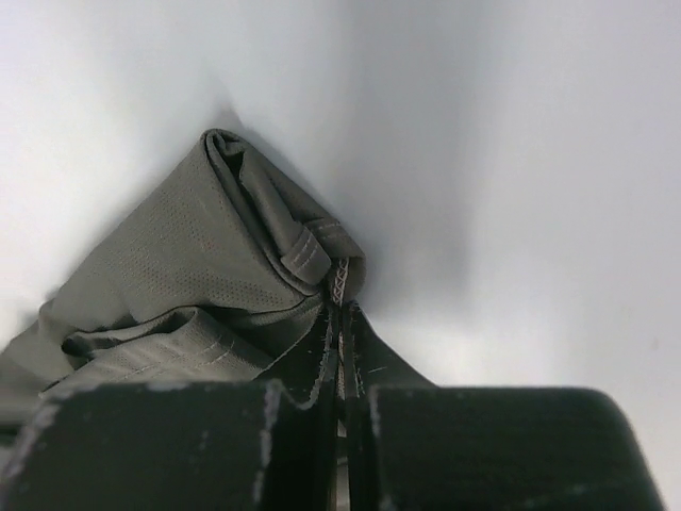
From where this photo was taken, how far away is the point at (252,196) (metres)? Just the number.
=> 0.119
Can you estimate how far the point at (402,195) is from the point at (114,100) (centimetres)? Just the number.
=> 9.0
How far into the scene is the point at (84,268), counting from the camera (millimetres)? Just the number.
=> 153
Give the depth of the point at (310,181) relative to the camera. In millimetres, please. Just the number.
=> 124
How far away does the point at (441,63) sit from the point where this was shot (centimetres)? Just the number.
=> 9.6
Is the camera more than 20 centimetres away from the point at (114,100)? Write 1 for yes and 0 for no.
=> 0
